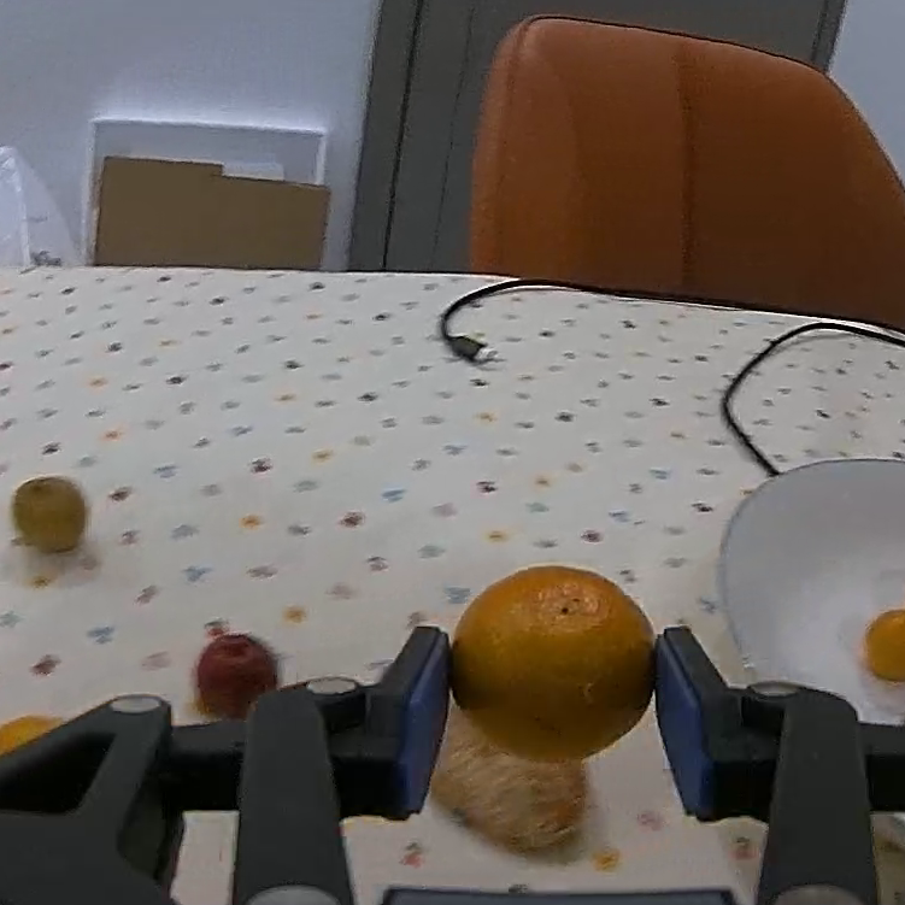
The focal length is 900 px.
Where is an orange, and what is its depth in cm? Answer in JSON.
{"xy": [550, 651], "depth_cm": 13.6}
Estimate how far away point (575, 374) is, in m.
0.455
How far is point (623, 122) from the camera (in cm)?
65.4
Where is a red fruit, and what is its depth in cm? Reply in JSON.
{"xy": [235, 673], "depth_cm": 22.9}
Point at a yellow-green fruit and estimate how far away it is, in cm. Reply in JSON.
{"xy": [47, 509], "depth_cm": 26.4}
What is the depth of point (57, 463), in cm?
31.4
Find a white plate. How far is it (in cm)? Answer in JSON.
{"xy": [823, 547], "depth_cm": 32.7}
